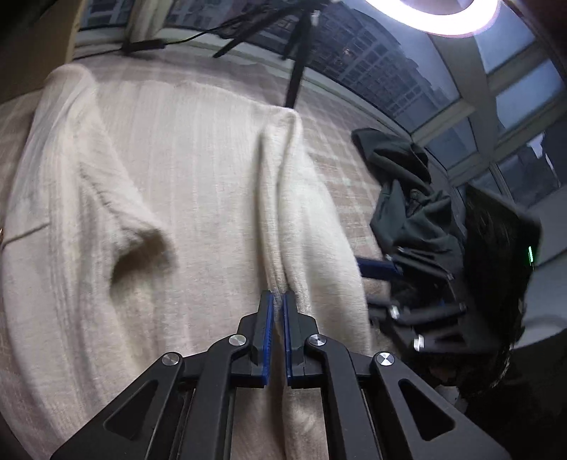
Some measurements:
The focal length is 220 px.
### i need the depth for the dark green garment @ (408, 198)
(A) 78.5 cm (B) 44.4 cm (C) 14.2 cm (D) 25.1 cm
D

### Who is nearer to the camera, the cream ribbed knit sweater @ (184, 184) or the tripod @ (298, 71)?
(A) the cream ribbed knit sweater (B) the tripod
A

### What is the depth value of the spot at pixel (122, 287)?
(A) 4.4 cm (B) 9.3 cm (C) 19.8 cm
B

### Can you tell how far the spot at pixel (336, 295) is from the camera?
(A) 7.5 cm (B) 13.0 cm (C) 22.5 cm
B

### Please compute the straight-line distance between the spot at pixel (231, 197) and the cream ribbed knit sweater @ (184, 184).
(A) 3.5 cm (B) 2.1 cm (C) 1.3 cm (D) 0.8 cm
A

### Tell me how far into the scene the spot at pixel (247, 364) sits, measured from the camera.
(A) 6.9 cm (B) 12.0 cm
A

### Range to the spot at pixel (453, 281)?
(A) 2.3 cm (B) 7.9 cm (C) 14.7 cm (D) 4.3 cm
C

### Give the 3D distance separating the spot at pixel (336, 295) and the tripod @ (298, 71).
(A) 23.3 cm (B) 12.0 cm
A

